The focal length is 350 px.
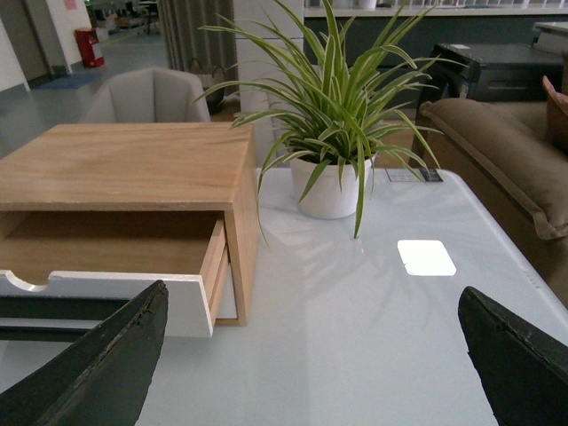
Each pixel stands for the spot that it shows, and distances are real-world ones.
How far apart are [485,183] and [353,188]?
0.824 m

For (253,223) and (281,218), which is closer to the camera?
(253,223)

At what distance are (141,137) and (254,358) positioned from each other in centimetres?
38.1

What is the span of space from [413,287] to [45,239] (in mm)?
554

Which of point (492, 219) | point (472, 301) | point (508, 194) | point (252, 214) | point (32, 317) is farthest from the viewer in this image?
point (508, 194)

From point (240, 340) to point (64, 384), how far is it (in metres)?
0.456

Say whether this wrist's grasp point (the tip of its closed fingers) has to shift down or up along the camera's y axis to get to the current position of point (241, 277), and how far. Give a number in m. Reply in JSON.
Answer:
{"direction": "down", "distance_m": 0.055}

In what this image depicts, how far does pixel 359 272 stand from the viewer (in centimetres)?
61.8

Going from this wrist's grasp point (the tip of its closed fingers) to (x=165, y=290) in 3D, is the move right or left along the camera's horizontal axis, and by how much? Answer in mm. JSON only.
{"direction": "left", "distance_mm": 42}

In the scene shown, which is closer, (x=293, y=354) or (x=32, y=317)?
(x=32, y=317)

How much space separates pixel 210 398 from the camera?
42.6cm

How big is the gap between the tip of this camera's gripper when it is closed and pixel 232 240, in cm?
32.7

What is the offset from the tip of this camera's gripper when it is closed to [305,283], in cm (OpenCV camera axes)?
(2.8, 8.9, 49.4)

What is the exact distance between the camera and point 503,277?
0.607m

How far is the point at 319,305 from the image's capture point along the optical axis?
55.3 cm

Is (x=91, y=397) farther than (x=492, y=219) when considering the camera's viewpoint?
No

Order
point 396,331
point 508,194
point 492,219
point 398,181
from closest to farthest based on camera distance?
point 396,331
point 492,219
point 398,181
point 508,194

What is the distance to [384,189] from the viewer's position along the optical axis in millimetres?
871

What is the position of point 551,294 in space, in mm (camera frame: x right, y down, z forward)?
(438, 126, 573)

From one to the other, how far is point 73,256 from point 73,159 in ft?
0.486

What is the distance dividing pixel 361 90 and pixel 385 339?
0.413 meters

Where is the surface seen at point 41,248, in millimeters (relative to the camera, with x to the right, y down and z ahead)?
(-314, 40, 452)

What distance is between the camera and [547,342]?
0.247 feet

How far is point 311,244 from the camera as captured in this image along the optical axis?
0.684 meters

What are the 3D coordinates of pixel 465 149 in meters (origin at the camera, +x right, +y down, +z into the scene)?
(0.717, -0.268, 1.390)

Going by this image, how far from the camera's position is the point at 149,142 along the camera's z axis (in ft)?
1.787

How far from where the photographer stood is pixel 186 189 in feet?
1.361
